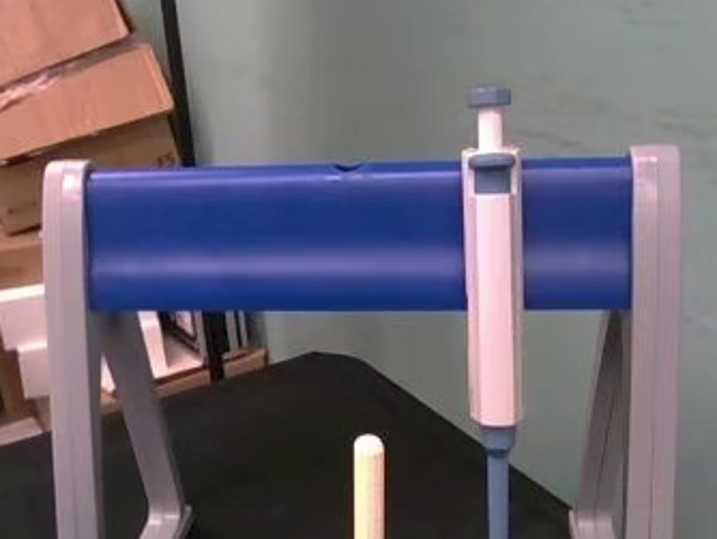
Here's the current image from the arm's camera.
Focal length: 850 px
Could you estimate how far the surface at (421, 325) is from the camera in centimetres?
approx. 122.0 centimetres
distance camera the surface at (202, 443)
[centimetres]
approx. 67.8 centimetres
What's the range from the camera to the surface at (280, 353) in centimetres?
approx. 172.7 centimetres
How far off is the surface at (578, 355) from whoever took this picture in centimetres?
approx. 94.5 centimetres
Which is closer to the camera if you compare the surface at (711, 63) and the surface at (662, 488)?
the surface at (662, 488)
How far apart are the surface at (202, 443) and the surface at (280, 353) in real space, point to point in centimetres?
approx. 104.9 centimetres
Guess how far the surface at (222, 417) is from the lens. [centimetres]
approx. 71.4 centimetres
